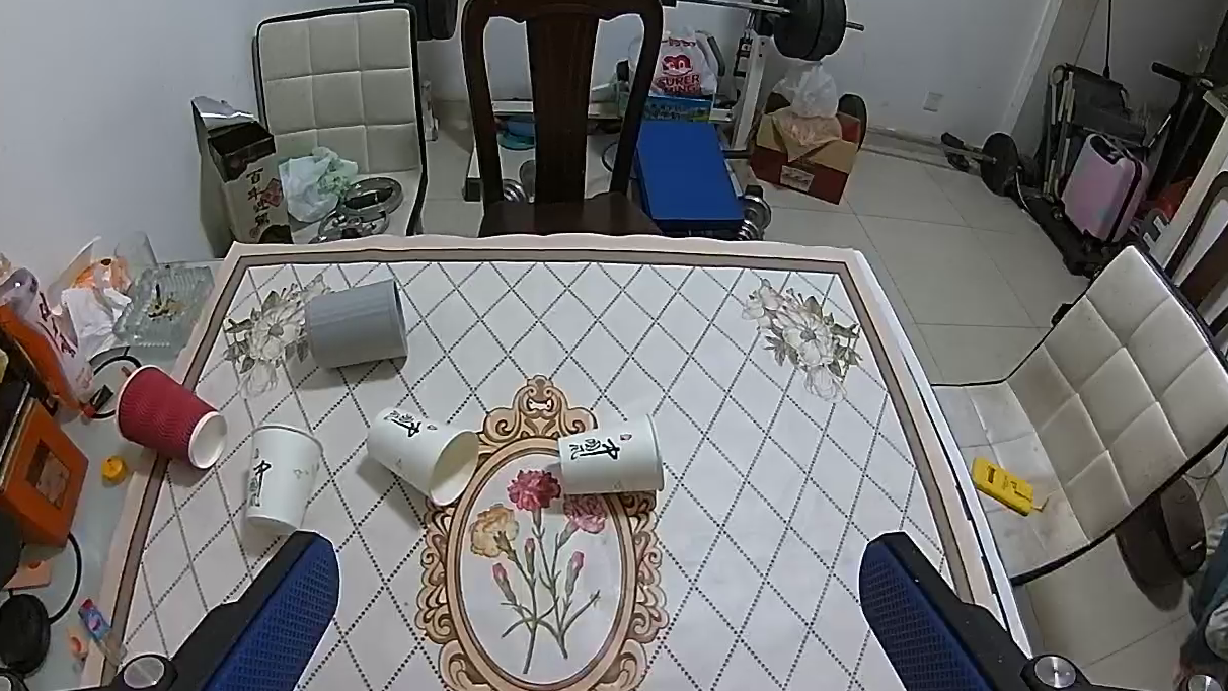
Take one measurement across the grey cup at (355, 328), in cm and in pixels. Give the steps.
Physical span ~ 7.7 cm
Opposite edges: (348, 289), (362, 362)
Span in pixels = sqrt((362 - 348)**2 + (362 - 289)**2) = 74 px
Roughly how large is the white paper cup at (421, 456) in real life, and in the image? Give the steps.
Physical span ~ 10.4 cm
Opposite edges: (367, 438), (473, 474)
Span in pixels = sqrt((473 - 367)**2 + (474 - 438)**2) = 112 px
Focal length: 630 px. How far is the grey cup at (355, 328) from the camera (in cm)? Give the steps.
Depth = focal length * physical span / span in pixels = 630 * 7.7 / 74 = 65.6 cm
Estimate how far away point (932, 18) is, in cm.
212.1
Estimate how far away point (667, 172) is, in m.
1.780
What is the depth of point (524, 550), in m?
0.527
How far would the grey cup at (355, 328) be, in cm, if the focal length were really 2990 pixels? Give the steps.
Depth = focal length * physical span / span in pixels = 2990 * 7.7 / 74 = 311.1 cm
